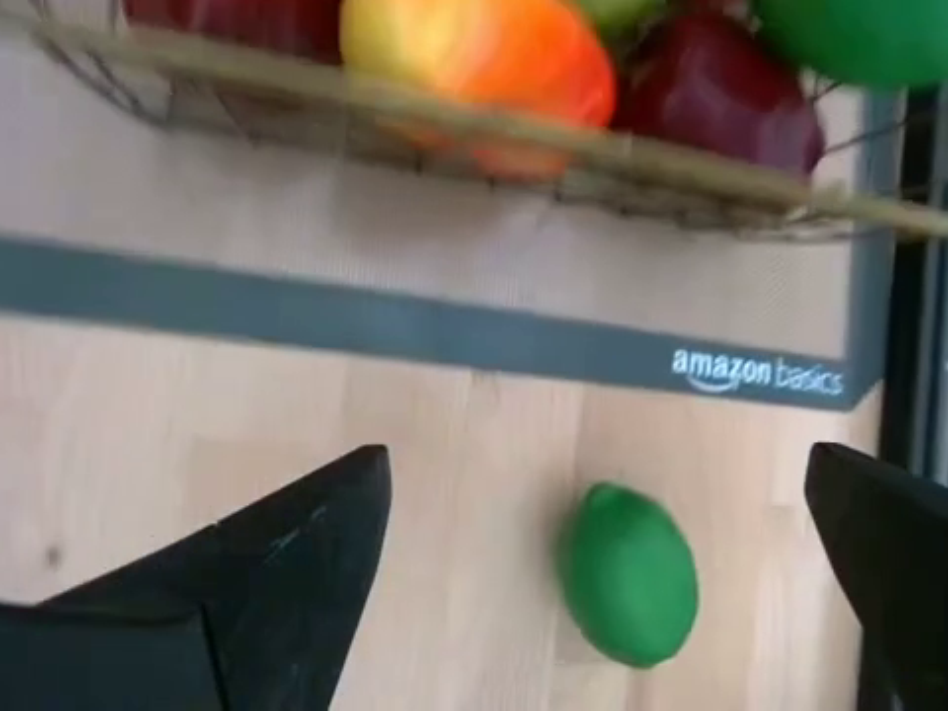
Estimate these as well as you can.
From the gripper's perspective, how far above or below its aim is the small lime? Tell me briefly.
Offset is 88 millimeters down.
Horizontal alignment with the small lime requires moving which way, left or right? Tell me briefly.
For the small lime, it's right.
How far ahead of the fingertips, along the approach axis, is the small lime? Tell me briefly.
About 80 millimeters.
